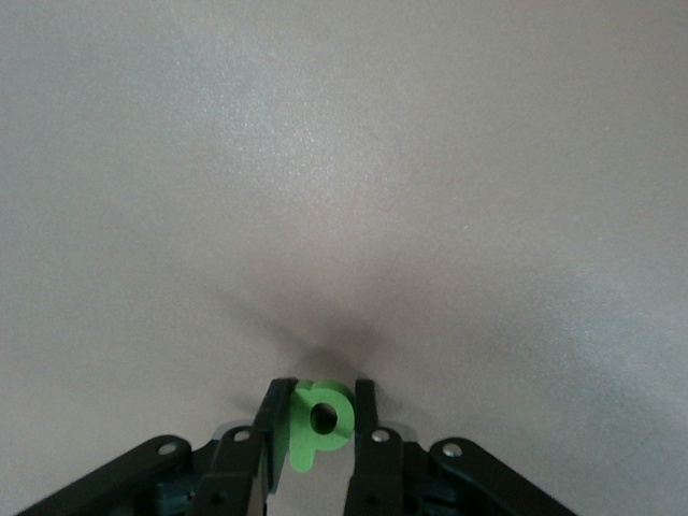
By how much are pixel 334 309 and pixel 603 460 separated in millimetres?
115

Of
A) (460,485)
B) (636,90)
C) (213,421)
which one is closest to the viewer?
(460,485)

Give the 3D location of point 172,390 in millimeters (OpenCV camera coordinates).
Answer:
(-69, 51, 164)

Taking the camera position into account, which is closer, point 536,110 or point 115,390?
point 536,110

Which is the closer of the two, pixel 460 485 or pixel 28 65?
pixel 460 485

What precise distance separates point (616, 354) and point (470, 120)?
9.9 centimetres

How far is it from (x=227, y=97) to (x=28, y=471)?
0.568ft

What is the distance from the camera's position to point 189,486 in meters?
0.106

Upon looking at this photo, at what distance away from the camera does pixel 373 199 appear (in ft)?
0.495

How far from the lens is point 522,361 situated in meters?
0.152

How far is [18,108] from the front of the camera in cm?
15.8

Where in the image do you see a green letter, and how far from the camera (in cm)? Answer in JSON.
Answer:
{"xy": [319, 420], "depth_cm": 15.7}

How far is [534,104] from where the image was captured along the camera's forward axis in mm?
144

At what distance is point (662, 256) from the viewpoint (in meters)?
0.145

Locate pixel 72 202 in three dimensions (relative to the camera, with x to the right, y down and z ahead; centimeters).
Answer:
(-10.6, -2.3, 15.9)

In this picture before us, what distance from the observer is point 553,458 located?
15.5 cm

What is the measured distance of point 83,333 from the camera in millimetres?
164

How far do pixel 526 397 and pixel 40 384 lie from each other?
19.2 centimetres
